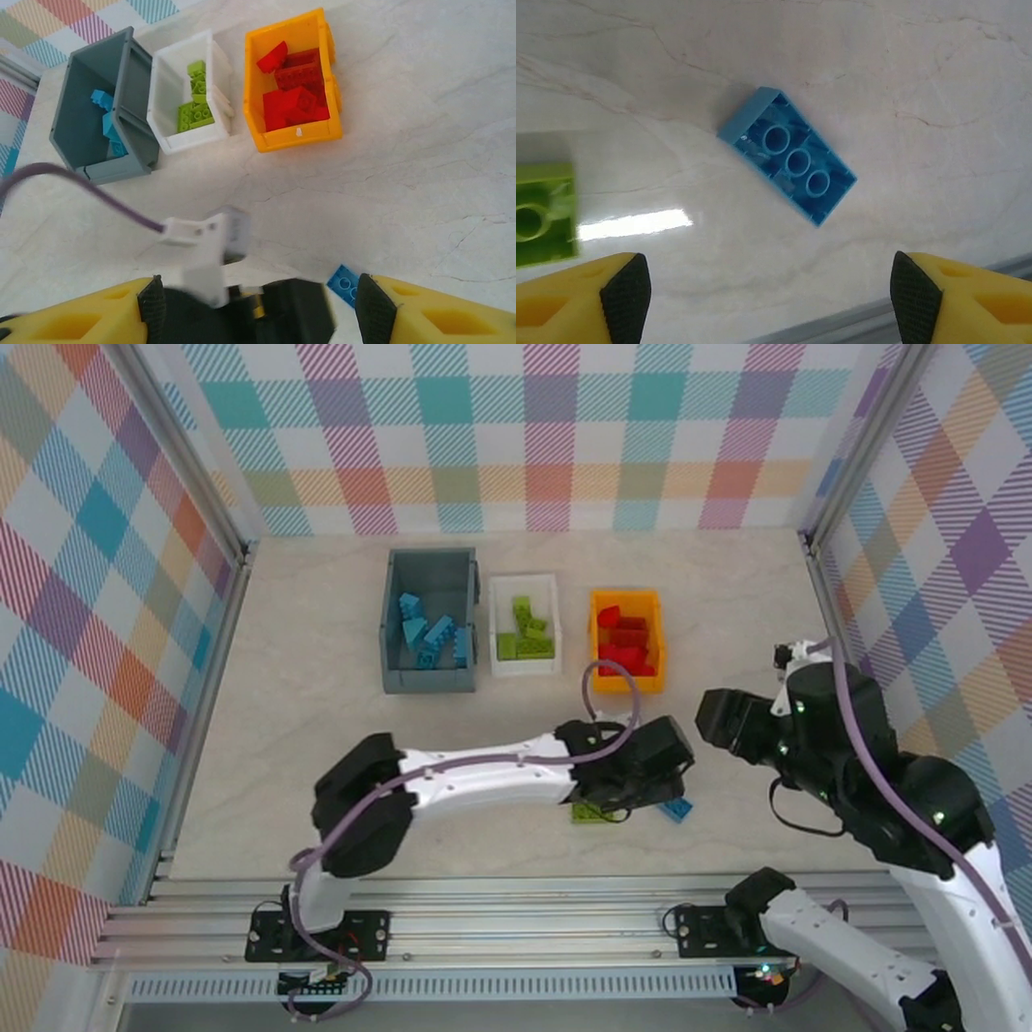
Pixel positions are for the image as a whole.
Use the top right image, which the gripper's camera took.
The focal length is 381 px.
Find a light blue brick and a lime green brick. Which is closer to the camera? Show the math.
Light blue brick: pixel (788, 154), depth ≈ 16.6 cm
Lime green brick: pixel (517, 216), depth ≈ 12.9 cm
Compare the depths: 12.9 < 16.6
Answer: lime green brick
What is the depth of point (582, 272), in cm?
7.7
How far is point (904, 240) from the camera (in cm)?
24.6
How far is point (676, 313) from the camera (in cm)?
18.2
